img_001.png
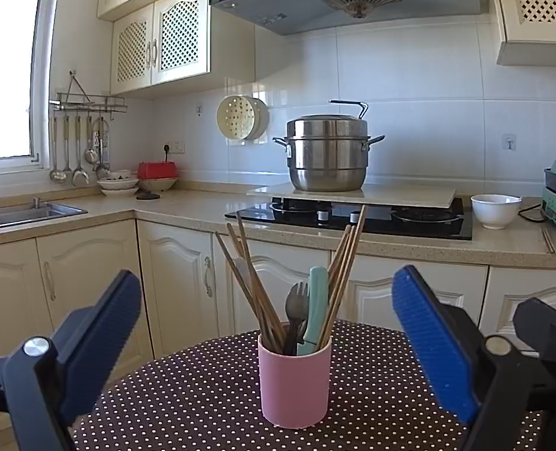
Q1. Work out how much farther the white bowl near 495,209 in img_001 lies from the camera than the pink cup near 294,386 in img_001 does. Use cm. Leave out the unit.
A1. 46.7

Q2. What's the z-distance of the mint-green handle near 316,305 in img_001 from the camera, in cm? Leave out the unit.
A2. 40.2

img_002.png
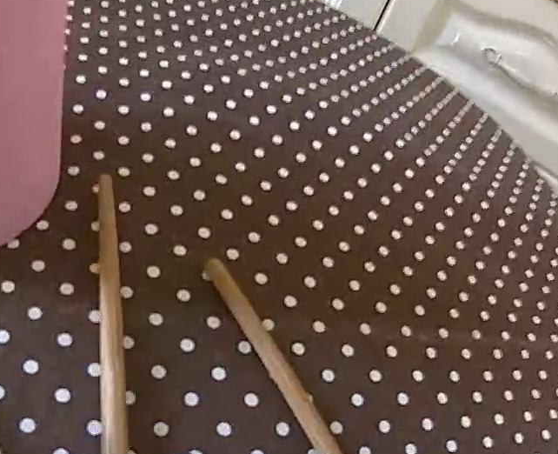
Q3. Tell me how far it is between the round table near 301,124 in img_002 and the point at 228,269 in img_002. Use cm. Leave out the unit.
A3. 8.9

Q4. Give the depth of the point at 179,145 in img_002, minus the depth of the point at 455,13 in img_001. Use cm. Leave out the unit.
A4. -82.8

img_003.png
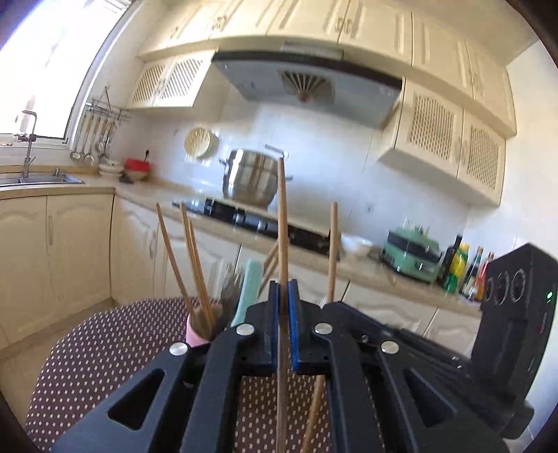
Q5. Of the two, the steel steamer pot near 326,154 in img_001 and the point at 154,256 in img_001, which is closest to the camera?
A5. steel steamer pot near 326,154 in img_001

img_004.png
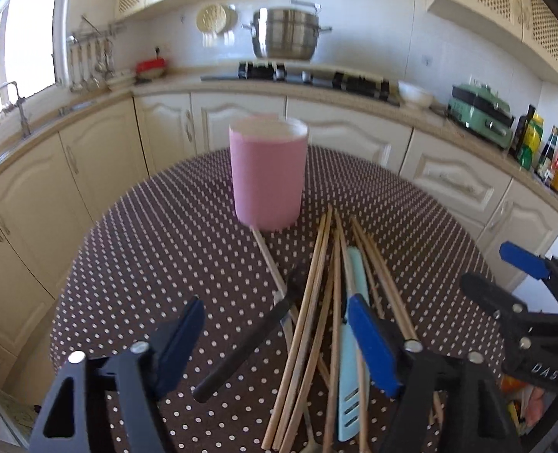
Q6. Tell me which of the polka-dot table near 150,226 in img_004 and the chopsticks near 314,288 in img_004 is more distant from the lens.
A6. polka-dot table

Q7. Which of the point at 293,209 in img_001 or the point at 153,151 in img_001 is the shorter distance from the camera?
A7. point at 293,209 in img_001

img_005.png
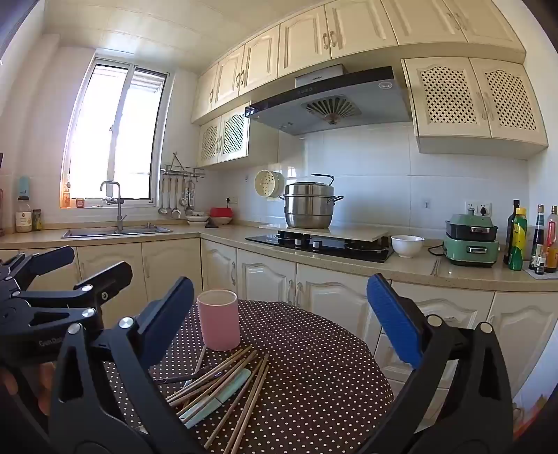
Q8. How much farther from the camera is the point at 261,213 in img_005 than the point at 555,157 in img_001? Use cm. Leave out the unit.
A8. 84.5

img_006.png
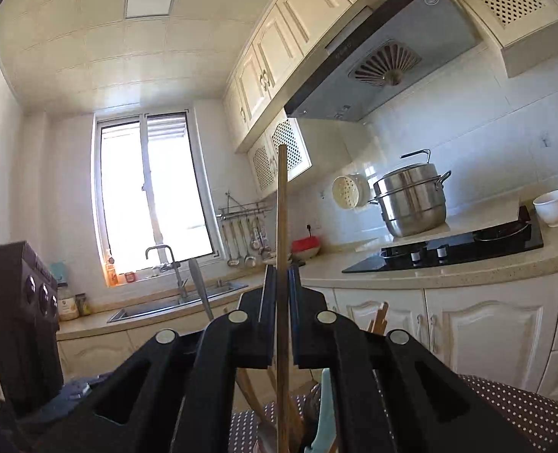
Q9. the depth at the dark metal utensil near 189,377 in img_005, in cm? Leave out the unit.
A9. 25.2

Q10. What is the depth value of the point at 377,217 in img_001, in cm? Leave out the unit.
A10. 106.7

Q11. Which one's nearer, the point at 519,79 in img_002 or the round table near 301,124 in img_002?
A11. round table near 301,124 in img_002

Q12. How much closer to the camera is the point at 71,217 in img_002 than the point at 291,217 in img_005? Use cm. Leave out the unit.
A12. 101.2

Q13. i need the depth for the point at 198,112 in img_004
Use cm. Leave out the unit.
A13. 82.4

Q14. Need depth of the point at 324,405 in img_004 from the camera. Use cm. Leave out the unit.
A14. 13.7

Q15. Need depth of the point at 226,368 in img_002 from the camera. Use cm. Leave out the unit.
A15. 14.6

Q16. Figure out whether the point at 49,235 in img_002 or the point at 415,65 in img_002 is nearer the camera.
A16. point at 49,235 in img_002

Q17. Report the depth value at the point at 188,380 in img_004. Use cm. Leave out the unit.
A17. 14.6

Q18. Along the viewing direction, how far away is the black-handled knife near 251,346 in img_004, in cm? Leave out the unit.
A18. 16.3

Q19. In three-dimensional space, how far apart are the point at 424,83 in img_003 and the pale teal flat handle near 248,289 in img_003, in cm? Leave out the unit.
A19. 121.5

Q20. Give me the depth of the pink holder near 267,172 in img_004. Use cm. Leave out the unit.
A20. 22.0

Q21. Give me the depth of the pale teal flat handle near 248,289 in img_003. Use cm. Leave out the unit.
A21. 23.7

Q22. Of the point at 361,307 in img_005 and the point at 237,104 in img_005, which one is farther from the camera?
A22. point at 237,104 in img_005

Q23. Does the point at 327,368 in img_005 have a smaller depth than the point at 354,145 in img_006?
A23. Yep

